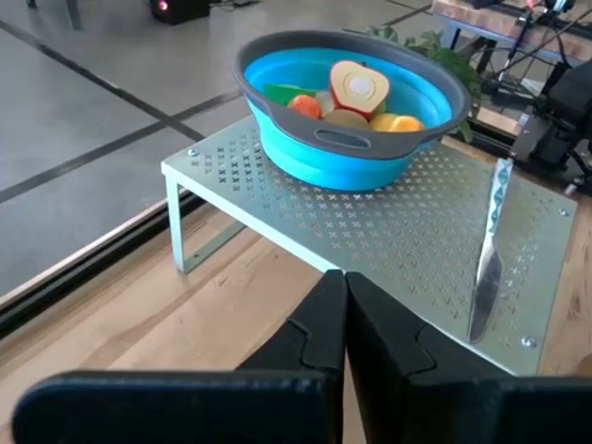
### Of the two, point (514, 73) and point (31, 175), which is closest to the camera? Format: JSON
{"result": "point (31, 175)"}

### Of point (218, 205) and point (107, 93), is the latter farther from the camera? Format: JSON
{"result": true}

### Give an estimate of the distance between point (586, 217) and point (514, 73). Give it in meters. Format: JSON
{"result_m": 2.69}

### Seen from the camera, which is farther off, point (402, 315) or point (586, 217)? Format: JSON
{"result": "point (586, 217)"}

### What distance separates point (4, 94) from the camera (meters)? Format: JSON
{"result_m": 2.25}

